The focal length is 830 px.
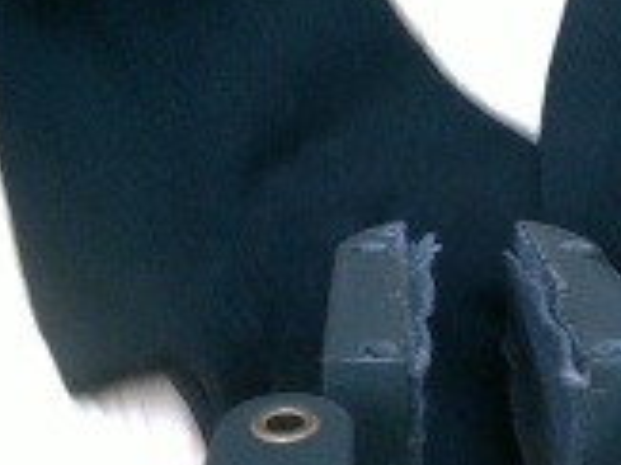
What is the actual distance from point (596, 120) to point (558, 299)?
0.197 ft

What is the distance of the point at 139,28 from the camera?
0.173 meters

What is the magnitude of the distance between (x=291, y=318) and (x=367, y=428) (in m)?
0.047

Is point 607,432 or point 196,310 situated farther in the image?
point 196,310

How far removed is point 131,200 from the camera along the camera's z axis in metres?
0.150

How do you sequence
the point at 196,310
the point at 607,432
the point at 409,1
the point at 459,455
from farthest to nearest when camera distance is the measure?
1. the point at 409,1
2. the point at 196,310
3. the point at 459,455
4. the point at 607,432

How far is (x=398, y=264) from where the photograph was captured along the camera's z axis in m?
0.091

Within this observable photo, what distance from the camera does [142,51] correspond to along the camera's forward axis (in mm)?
171

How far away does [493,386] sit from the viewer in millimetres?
108

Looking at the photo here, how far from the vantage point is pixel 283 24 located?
15.9 centimetres

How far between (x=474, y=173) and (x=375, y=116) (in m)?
0.023

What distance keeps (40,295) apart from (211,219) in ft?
0.122

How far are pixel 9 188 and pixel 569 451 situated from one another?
127mm

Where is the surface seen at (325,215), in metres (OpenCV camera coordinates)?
(0.003, -0.003, 0.136)

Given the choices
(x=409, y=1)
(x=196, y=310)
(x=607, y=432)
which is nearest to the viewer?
(x=607, y=432)

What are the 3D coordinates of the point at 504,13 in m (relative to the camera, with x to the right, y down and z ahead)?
(0.038, -0.043, 0.161)

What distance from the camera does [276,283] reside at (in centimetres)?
12.7

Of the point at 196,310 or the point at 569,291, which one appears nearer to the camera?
the point at 569,291

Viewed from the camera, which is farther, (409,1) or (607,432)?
(409,1)

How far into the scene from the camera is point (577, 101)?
13.6 centimetres

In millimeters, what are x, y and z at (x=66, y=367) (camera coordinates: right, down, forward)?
(-41, 23, 147)

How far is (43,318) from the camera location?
152 millimetres

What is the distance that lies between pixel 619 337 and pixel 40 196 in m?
0.120
